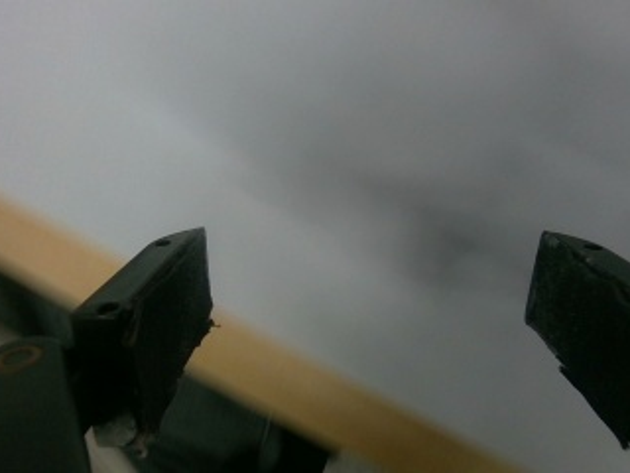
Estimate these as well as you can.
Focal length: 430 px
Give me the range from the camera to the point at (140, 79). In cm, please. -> 15.1 centimeters.
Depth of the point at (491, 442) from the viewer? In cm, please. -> 15.2 centimeters.
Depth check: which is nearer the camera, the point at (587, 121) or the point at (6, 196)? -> The point at (587, 121).
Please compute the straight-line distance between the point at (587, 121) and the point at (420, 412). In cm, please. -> 11.1 centimeters.
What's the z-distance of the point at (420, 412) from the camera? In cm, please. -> 15.6 centimeters.
